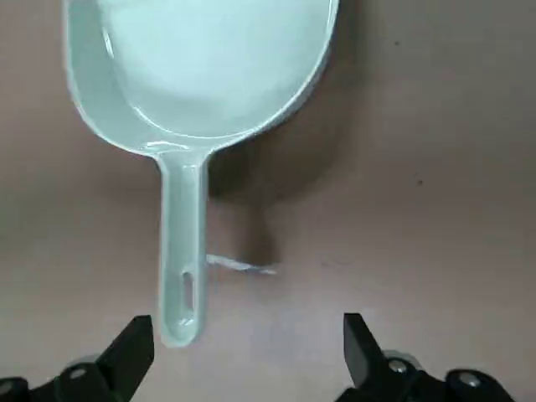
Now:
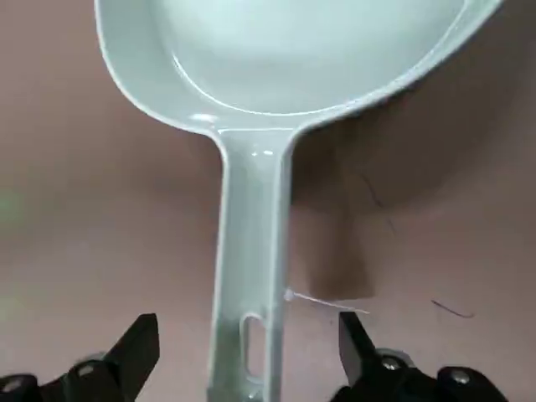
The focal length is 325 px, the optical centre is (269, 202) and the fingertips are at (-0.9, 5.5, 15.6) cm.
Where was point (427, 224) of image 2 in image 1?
[312, 208]
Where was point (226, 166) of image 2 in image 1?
[167, 175]
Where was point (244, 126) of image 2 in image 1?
[178, 147]
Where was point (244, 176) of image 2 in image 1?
[177, 183]
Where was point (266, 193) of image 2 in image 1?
[191, 194]
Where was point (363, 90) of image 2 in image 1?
[255, 122]
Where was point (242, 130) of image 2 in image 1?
[176, 151]
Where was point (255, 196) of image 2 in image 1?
[185, 196]
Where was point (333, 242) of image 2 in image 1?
[251, 225]
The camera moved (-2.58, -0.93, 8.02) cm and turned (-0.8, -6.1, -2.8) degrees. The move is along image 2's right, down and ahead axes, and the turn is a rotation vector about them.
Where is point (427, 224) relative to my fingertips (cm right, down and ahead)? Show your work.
Same point in image 1: (312, 208)
Lens distortion: small
Corrected for the turn = (312, 208) rotated by (0.8, 6.1, 2.8) degrees = (348, 207)
Parallax in x = 348 − 427 = -79 px
Pixels from centre = 348 − 269 = 79 px
Depth = (focal length × move right − pixels from centre × move ahead) ÷ parallax = (325 × (-2.58) − 79 × 8.02) ÷ (-79) = (-838.5 − 633.58) ÷ (-79) = -1472.08 ÷ (-79) = 18.6 cm
Right of the camera = (x − centre x) × depth ÷ focal length = (427 − 269) × 18.6 ÷ 325 = 9.0 cm
Down from the camera = (y − centre y) × depth ÷ focal length = (224 − 202) × 18.6 ÷ 325 = 1.3 cm
From the fingertips = (right, down, depth) − fingertips = (9.0, 1.3, 18.6) − (-0.9, 5.5, 15.6) = (9.9, -4.2, 3.0) cm
Between the fingers? no
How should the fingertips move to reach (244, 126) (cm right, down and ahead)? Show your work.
Same point in image 1: (178, 147)
Lens distortion: small
Corrected for the turn = (178, 147) rotated by (0.8, 6.1, 2.8) degrees = (217, 140)
Parallax in x = 217 − 244 = -27 px
Pixels from centre = 217 − 269 = -52 px
Depth = (focal length × move right − pixels from centre × move ahead) ÷ parallax = (325 × (-2.58) − (-52) × 8.02) ÷ (-27) = (-838.5 − (-417.04)) ÷ (-27) = -421.46 ÷ (-27) = 15.6 cm
Right of the camera = (x − centre x) × depth ÷ focal length = (244 − 269) × 15.6 ÷ 325 = -1.2 cm
Down from the camera = (y − centre y) × depth ÷ focal length = (126 − 202) × 15.6 ÷ 325 = -3.6 cm
From the fingertips = (right, down, depth) − fingertips = (-1.2, -3.6, 15.6) − (-0.9, 5.5, 15.6) = (-0.3, -9.1, 0.0) cm
Between the fingers? no
